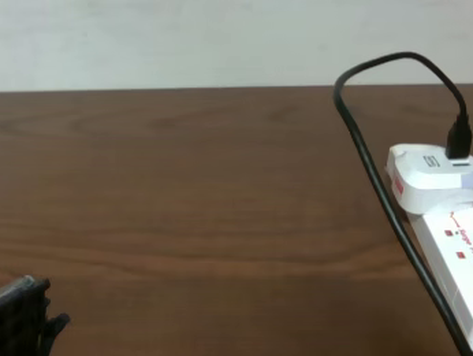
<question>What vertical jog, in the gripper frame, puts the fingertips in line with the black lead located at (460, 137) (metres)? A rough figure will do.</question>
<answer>0.06 m down.</answer>
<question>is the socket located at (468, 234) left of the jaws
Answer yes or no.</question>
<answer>No.</answer>
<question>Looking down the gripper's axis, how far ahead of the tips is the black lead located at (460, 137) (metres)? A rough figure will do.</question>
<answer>0.25 m.</answer>
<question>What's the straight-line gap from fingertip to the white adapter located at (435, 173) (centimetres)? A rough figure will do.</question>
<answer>28 cm.</answer>
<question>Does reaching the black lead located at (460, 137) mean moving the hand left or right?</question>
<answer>Right.</answer>
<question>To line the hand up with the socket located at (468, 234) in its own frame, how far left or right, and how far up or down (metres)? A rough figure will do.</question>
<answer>0.15 m right and 0.11 m down.</answer>
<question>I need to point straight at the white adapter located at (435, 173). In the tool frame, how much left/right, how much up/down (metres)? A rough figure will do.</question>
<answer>0.13 m right and 0.08 m down.</answer>
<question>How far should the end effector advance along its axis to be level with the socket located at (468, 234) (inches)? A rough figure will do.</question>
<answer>8 in.</answer>
